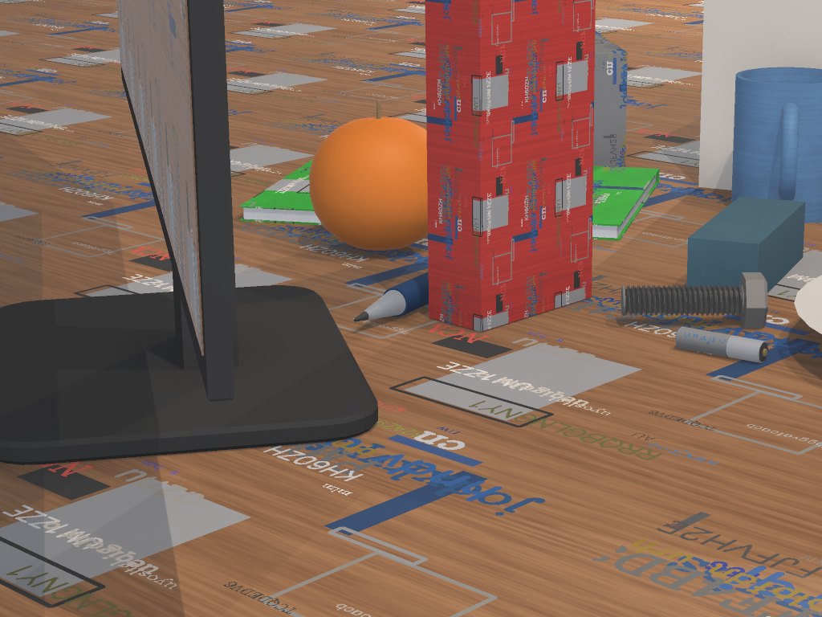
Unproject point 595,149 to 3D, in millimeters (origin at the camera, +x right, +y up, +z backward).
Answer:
(128, 110, -1305)

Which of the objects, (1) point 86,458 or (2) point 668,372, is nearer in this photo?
(1) point 86,458

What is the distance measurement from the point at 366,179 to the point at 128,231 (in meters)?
0.180

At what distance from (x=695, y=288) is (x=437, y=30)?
18.2 cm

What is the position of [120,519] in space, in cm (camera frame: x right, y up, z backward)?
(-11.0, -8.0, -71.1)

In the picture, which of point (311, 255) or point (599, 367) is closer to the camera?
point (599, 367)

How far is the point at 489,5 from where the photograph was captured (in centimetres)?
89.6

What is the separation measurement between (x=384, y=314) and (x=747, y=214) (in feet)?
0.728

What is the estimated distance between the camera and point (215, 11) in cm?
53.3

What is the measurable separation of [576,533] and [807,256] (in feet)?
1.406

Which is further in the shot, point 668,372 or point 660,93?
point 660,93

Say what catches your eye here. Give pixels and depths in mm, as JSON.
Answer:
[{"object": "mug", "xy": [779, 136], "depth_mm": 1134}, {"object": "battery", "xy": [722, 345], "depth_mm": 889}]

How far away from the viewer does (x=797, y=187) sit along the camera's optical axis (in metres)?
1.141

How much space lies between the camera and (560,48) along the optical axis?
0.938 meters

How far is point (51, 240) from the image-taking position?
113.3 centimetres

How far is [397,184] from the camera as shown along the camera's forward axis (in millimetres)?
1056

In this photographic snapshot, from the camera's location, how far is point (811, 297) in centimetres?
91.6

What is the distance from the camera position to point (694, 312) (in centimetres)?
94.5
